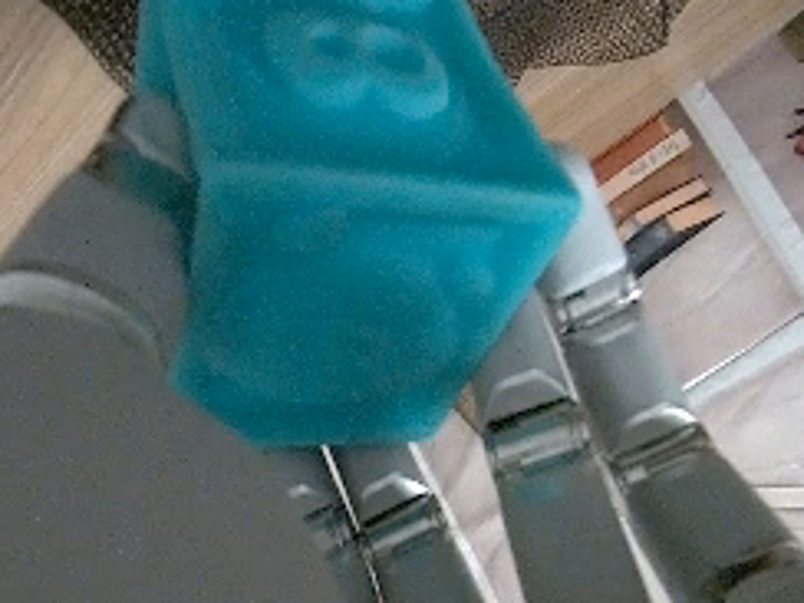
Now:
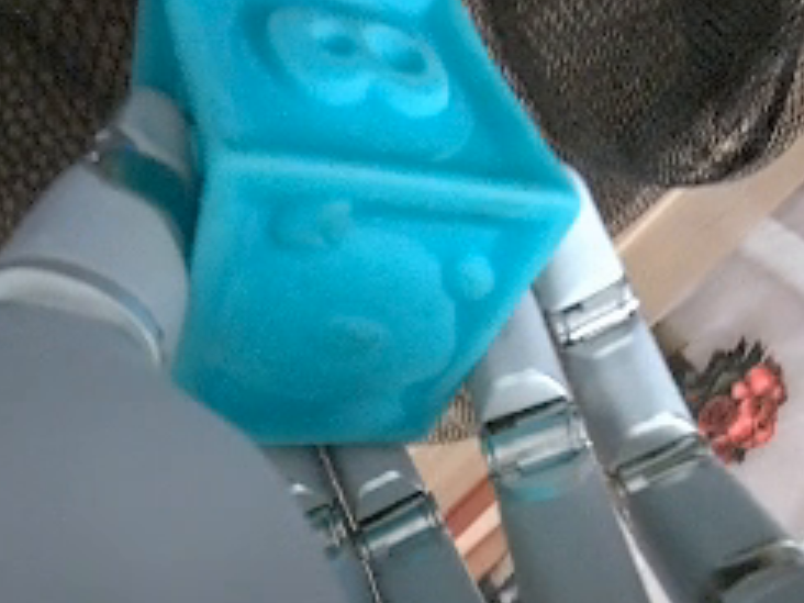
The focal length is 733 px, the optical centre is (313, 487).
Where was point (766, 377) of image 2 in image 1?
out of view
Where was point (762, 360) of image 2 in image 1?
out of view
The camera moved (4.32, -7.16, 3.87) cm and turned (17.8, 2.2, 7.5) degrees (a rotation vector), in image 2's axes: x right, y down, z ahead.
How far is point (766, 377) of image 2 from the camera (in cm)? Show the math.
Match in image 1: out of view, so can't triangulate
Depth by eye ≈ 51.2 cm
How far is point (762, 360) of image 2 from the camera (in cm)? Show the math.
Match in image 1: out of view, so can't triangulate
Depth by eye ≈ 51.5 cm
